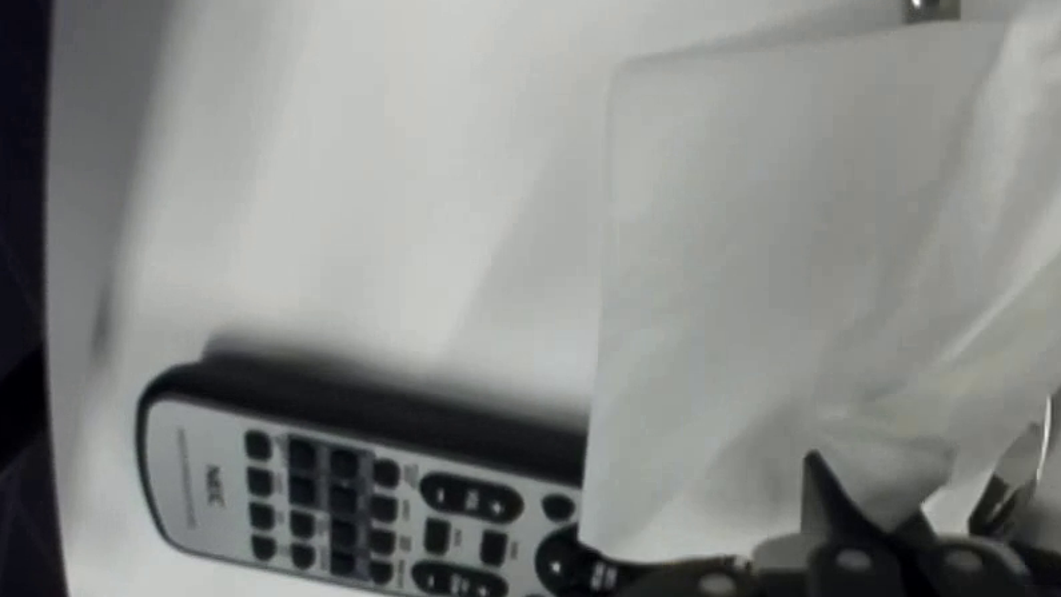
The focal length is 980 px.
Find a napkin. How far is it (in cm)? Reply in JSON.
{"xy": [872, 346], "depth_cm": 15.1}
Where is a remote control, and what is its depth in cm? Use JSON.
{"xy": [344, 482], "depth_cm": 19.7}
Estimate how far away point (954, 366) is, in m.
0.15
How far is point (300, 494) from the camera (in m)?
0.20
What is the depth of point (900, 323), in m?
0.15
